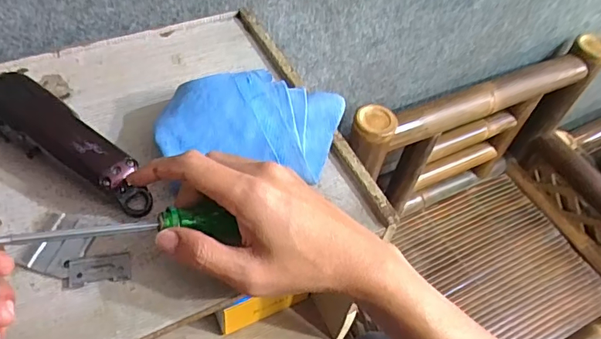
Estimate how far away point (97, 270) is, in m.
0.341
